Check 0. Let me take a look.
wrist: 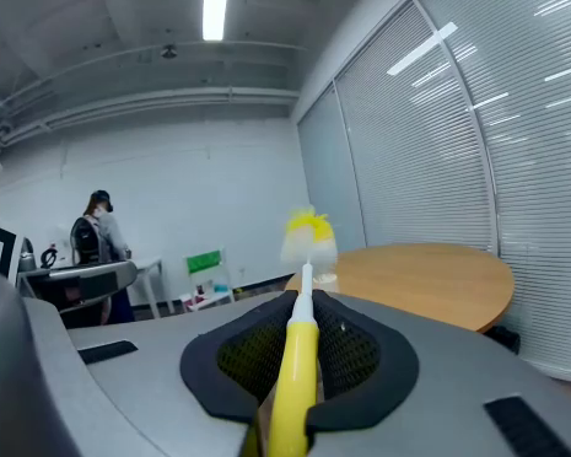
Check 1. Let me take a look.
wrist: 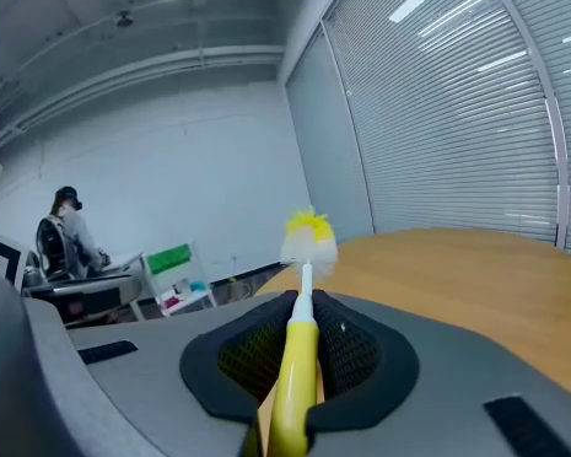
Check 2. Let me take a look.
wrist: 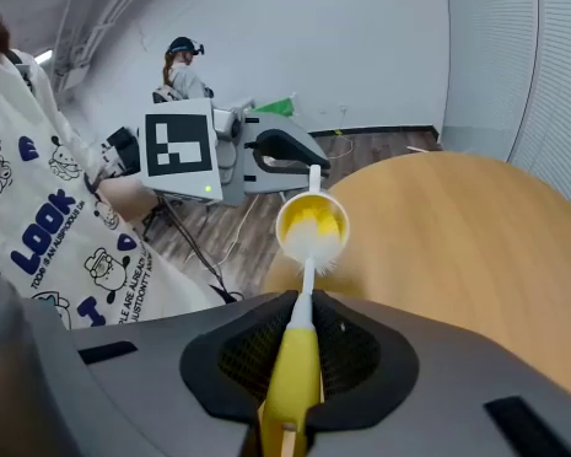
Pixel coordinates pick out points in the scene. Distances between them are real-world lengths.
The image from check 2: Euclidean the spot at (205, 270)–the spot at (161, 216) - 134 cm.
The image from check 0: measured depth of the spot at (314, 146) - 214 cm.
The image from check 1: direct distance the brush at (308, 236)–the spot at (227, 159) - 225 cm.
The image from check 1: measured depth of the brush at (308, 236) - 18 cm.
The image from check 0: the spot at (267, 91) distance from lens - 208 cm.
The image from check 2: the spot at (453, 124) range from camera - 106 cm.
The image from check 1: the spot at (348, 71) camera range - 94 cm.
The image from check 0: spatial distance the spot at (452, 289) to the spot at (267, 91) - 272 cm.
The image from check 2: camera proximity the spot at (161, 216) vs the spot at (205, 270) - The spot at (205, 270).
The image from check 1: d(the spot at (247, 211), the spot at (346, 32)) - 204 cm.
